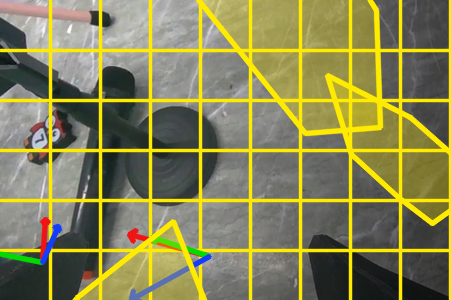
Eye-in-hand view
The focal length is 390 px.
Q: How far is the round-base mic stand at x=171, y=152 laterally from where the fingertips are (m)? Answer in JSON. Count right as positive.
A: {"right_m": -0.036}
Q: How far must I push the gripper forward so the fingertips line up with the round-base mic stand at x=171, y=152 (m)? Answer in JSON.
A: {"estimate_m": 0.214}
